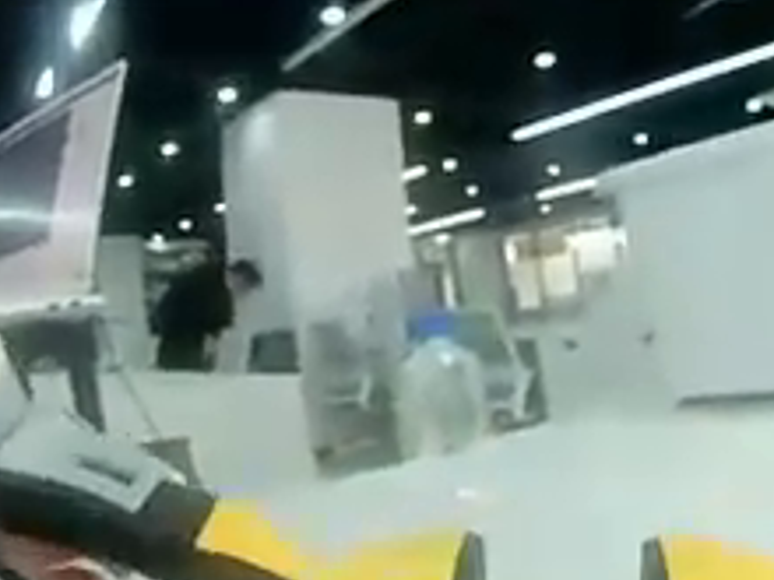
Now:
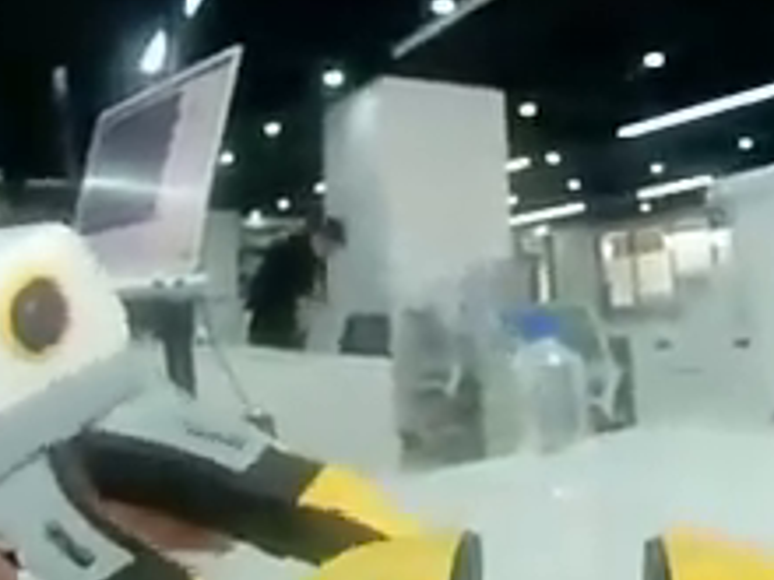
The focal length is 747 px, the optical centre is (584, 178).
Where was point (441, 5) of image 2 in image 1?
[331, 15]
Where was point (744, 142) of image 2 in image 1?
[638, 138]
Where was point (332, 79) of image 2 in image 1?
[226, 95]
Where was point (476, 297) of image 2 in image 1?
[383, 307]
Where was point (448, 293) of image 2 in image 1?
[354, 305]
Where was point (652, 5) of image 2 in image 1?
[543, 3]
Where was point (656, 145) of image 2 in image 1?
[551, 146]
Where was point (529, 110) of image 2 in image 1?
[424, 118]
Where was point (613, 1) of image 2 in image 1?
[504, 2]
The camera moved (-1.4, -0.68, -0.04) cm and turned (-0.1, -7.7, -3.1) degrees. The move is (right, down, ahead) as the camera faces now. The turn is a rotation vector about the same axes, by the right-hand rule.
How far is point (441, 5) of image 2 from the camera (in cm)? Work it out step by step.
Same point in image 1: (331, 15)
Lens distortion: too large to triangulate
Estimated depth ~ 446.4 cm
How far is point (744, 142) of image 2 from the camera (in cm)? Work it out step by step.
Same point in image 1: (638, 138)
Lens distortion: small
With the camera's turn undone = (638, 138) rotated by (0.1, 7.7, 3.1) degrees = (743, 142)
Disparity in x = 743 - 744 = -1 px, too small to triangulate
Estimated depth ~ 522.2 cm
